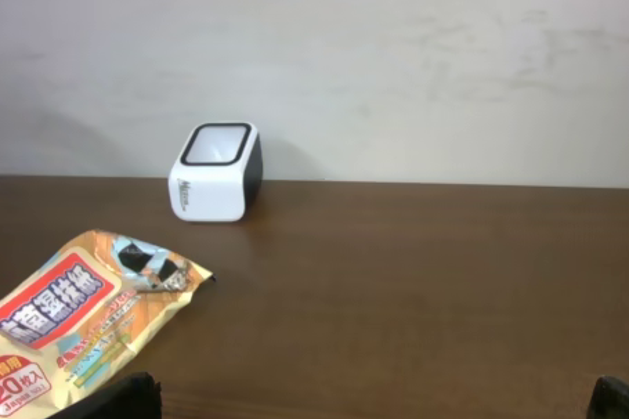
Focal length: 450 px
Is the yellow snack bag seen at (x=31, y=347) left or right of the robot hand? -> left
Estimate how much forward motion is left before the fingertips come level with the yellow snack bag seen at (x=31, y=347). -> 0.162 m
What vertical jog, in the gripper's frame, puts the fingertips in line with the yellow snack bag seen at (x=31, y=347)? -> down by 0.120 m
